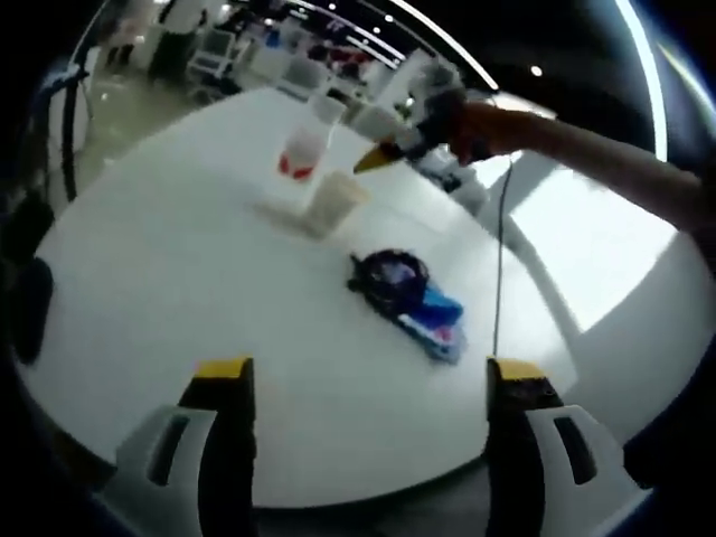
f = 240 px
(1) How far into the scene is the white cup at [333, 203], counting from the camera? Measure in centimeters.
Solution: Approximately 33.1 centimeters.
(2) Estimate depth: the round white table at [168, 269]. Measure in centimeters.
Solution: Roughly 17.3 centimeters from the viewpoint.
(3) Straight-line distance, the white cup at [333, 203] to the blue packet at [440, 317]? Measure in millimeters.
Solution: That's roughly 237 millimeters.
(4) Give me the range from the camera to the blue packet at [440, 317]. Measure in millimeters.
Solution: 355 millimeters.
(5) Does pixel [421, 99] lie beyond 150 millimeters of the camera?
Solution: Yes.
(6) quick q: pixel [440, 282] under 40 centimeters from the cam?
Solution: No.
